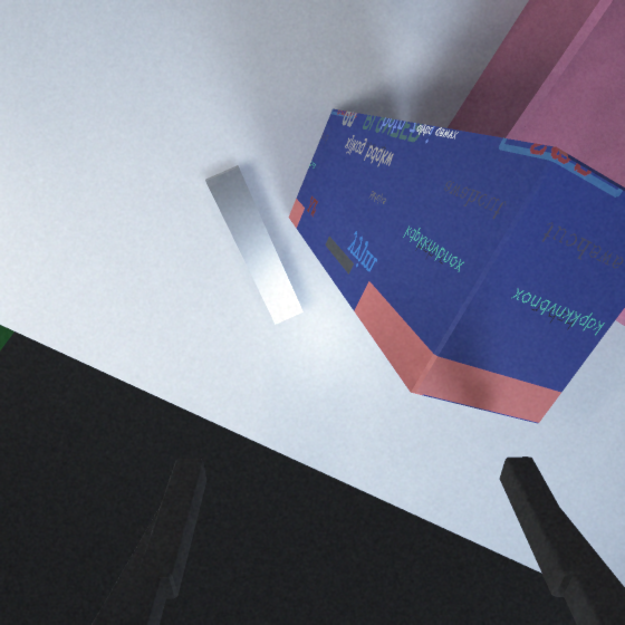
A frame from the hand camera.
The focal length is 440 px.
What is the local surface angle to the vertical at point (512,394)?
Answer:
about 90°
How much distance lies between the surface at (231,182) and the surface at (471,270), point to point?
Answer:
about 0.163 m
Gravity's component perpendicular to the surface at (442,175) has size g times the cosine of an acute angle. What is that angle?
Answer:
about 90°
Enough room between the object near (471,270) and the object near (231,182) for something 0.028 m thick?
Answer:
no
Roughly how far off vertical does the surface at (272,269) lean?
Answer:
about 90°
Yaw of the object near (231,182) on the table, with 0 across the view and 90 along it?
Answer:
about 70°
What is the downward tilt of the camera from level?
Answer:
about 60°
